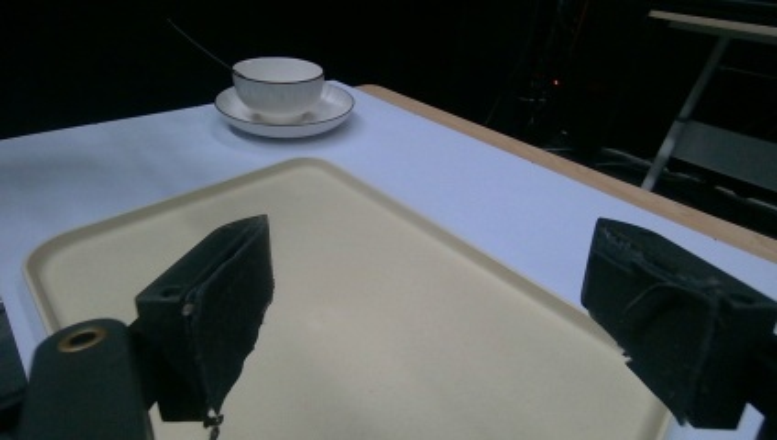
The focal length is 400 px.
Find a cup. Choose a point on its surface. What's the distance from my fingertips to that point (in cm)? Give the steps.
Where the fingertips would meet: at (419, 242), depth ≈ 11.2 cm
Cup: at (284, 101), depth ≈ 47.3 cm
Forward = object depth - fingertip depth = 47.3 - 11.2 = 36.1 cm
Right of the fingertips ≈ -13.1 cm
Down from the fingertips ≈ -14.7 cm
Distance = sqrt(forward^2 + right^2 + down^2) = sqrt(36.1^2 + (-13.1)^2 + (-14.7)^2) = 41.1 cm
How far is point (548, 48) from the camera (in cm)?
164.3
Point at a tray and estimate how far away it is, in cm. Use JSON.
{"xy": [418, 345], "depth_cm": 25.7}
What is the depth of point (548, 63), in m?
1.68
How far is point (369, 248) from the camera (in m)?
0.33
